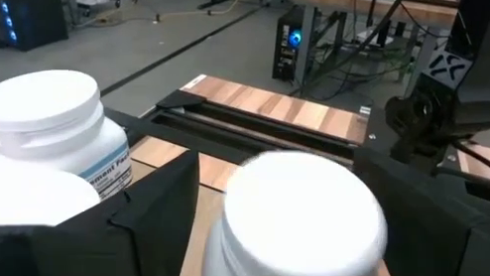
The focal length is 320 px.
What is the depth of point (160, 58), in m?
2.748
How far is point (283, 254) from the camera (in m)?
0.064
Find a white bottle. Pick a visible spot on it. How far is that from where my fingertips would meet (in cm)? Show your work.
Where the fingertips would meet: pixel (275, 164), depth ≈ 11.0 cm
White bottle: pixel (299, 231), depth ≈ 6.9 cm
Forward = object depth - fingertip depth = 6.9 - 11.0 = -4.1 cm
Right of the fingertips ≈ 0.1 cm
Down from the fingertips ≈ 0.8 cm
Distance = sqrt(forward^2 + right^2 + down^2) = sqrt((-4.1)^2 + 0.1^2 + 0.8^2) = 4.2 cm
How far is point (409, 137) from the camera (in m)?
0.362
